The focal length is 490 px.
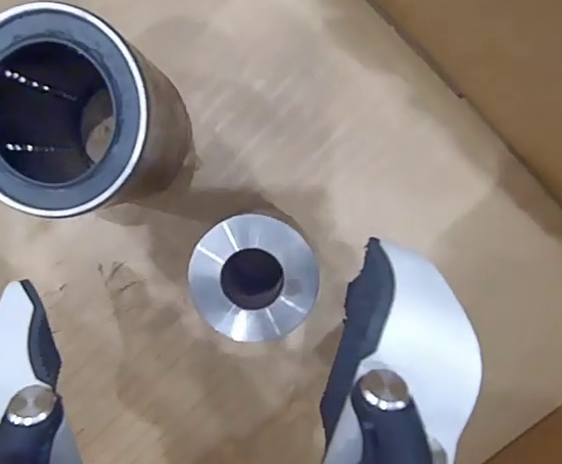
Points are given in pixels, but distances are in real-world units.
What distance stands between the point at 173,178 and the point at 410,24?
9.8cm

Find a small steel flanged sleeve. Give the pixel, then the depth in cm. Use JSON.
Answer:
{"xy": [253, 292], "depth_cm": 14.9}

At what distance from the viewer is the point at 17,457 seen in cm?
7.1

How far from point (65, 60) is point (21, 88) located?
1.4 centimetres

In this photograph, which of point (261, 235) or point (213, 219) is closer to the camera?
point (261, 235)

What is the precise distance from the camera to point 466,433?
20.0 centimetres

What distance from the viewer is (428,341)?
3.73 inches

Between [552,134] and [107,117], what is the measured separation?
150 millimetres

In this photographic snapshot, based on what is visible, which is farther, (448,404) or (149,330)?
(149,330)

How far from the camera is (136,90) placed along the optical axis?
0.115m

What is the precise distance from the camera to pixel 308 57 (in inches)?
7.17

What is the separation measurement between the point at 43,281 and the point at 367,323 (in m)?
0.147

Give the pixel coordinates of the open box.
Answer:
[417,239]

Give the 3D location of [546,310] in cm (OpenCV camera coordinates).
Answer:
(9.9, 3.0, 19.1)

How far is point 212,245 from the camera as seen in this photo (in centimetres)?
14.2

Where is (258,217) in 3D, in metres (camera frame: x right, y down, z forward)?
(-0.008, -0.004, 0.141)

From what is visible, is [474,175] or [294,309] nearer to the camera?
[294,309]

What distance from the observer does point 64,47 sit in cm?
11.6

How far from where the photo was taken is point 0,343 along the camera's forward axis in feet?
0.304
